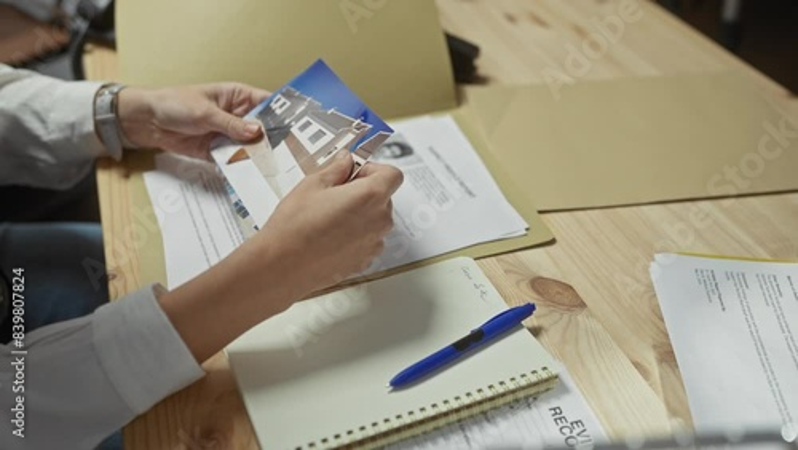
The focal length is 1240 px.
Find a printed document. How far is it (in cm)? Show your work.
Position in the image: (422, 203)
Opposite edges: (157, 216), (501, 193)
Size in pixels = sqrt((501 - 157)^2 + (216 - 193)^2) = 345 px
Actual size ≈ 29.1 cm
Distance from the camera = focal length * actual size / size in pixels = 1240 * 29.1 / 345 = 104.6 cm
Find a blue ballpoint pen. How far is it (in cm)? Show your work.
Position in the image: (463, 345)
Opposite edges: (388, 386), (533, 305)
Size in pixels = sqrt((533 - 388)^2 + (386 - 305)^2) = 166 px
Actual size ≈ 12.0 cm
Distance from the camera = focal length * actual size / size in pixels = 1240 * 12.0 / 166 = 89.6 cm
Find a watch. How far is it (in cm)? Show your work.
Position in the image: (109, 118)
Opposite edges: (106, 85), (114, 157)
Size in pixels = sqrt((114 - 106)^2 + (157 - 85)^2) = 72 px
Actual size ≈ 6.3 cm
Distance from the camera = focal length * actual size / size in pixels = 1240 * 6.3 / 72 = 108.5 cm
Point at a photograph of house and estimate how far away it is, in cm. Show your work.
Position in the image: (299, 138)
Opposite edges: (230, 184), (359, 99)
Size in pixels = sqrt((359 - 230)^2 + (184 - 99)^2) = 154 px
Actual size ≈ 12.6 cm
Distance from the camera = focal length * actual size / size in pixels = 1240 * 12.6 / 154 = 101.5 cm
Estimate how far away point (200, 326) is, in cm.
88.2
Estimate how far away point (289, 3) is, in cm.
117.2
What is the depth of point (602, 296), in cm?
96.3
